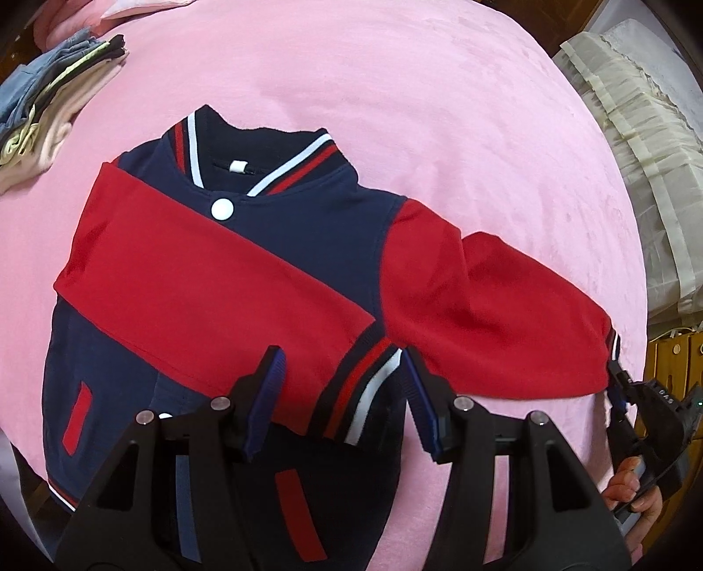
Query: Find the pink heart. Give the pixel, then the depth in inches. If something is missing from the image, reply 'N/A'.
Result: N/A
Query: At which pixel can you see the outstretched red sleeve, and how far away, in inches? If something is missing from the image, reply 'N/A'.
Result: (491, 308), 7.0 inches
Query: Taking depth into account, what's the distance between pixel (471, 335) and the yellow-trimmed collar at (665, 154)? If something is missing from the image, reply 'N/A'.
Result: N/A
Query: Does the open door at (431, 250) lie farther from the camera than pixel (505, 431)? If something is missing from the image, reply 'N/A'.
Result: N/A
